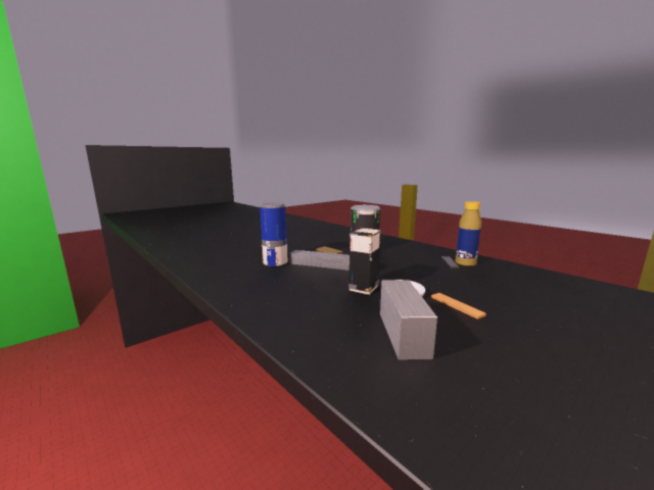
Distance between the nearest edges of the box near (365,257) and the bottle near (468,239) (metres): 0.232
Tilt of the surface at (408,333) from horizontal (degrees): 90
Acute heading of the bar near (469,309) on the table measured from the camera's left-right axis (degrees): 60
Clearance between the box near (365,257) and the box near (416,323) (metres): 0.072
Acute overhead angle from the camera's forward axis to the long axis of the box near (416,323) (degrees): 2
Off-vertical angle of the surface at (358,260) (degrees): 0
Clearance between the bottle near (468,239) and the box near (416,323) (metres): 0.288
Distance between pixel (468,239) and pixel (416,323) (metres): 0.392
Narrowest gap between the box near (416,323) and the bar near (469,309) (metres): 0.078
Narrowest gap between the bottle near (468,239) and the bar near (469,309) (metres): 0.190
